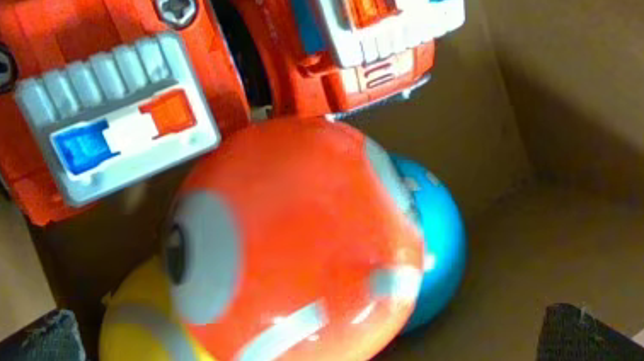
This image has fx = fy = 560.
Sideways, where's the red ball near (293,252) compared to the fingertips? The off-center distance of the red ball near (293,252) from the gripper centerline is 4 mm left.
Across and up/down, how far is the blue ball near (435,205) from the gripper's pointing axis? The in-plane displacement from the gripper axis to the blue ball near (435,205) amounts to 37 mm right and 20 mm down.
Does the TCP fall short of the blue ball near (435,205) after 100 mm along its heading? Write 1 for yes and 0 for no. 0
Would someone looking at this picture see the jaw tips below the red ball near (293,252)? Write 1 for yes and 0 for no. 1.
